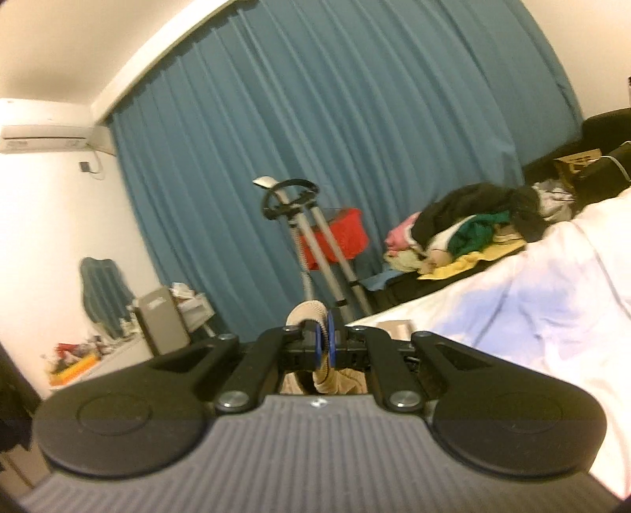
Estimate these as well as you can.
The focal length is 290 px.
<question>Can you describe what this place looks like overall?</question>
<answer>It looks like a bedroom with a long curtain across one wall and a bed with pale bedding on the right. Clothes are piled up beyond the bed, and a mirror and a cluttered white table stand on the left. A black gripper fills the bottom of the view.</answer>
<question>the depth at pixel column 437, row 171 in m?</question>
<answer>In camera coordinates, pixel column 437, row 171 has a depth of 1.49 m.</answer>
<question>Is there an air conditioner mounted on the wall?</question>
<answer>Yes, on the left.</answer>
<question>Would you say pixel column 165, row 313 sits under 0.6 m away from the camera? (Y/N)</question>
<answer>N</answer>
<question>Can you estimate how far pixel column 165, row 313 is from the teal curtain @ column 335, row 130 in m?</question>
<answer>The estimated distance from pixel column 165, row 313 to the teal curtain @ column 335, row 130 is 1.33 m.</answer>
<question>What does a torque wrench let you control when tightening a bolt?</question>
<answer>How much torque is applied</answer>
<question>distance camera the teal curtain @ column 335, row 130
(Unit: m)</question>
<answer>The teal curtain @ column 335, row 130 has a depth from the camera of 1.50 m.</answer>
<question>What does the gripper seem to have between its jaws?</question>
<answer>A soft beige fabric item</answer>
